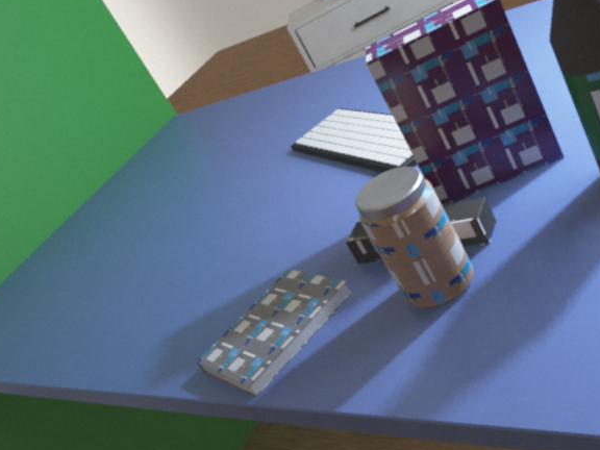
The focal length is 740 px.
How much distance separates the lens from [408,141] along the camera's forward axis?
0.943 m

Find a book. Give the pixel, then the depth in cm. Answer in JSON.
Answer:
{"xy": [273, 330], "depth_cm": 91.6}

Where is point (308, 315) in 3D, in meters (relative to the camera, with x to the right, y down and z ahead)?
(0.011, 0.110, 0.905)

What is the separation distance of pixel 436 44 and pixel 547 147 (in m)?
0.198

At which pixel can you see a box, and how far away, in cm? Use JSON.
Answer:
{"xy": [464, 98], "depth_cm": 90.9}

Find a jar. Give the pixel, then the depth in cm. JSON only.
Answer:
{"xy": [414, 236], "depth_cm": 77.7}

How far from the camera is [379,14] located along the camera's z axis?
94.01 inches

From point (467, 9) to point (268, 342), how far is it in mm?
460

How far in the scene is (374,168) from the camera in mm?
1171

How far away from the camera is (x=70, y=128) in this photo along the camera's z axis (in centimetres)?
185.8

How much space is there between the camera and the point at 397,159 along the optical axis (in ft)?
3.718

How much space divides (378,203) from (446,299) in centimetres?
13.6

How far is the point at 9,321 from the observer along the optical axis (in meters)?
1.451

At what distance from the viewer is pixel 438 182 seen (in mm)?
971

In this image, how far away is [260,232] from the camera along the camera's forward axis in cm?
120.6

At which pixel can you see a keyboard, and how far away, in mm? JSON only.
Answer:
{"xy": [358, 141], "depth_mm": 1265}

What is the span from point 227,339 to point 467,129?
15.94 inches

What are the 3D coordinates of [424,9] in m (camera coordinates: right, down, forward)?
(0.406, -0.702, 2.414)
